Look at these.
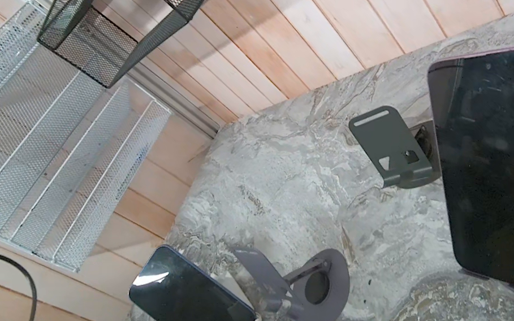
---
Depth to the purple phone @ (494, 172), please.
222 millimeters
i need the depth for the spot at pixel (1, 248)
763 millimeters
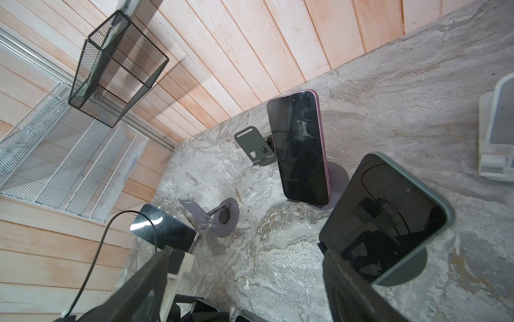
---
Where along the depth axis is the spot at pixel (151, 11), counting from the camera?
439 millimeters
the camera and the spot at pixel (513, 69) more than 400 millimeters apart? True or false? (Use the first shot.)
false
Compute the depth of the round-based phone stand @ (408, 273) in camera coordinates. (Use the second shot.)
196 millimeters
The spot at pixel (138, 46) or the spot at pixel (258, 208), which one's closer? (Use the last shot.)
the spot at pixel (258, 208)
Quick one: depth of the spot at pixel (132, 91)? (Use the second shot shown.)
670 millimeters
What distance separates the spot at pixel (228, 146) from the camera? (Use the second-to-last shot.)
852 millimeters
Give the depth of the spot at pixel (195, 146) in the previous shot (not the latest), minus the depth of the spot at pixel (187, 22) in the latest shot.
539 millimeters
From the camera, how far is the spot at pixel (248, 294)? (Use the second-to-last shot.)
532 millimeters
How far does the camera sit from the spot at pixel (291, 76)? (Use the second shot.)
480 millimeters
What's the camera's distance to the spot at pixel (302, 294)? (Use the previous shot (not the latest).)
449 millimeters
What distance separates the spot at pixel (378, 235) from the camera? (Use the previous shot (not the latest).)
404 millimeters
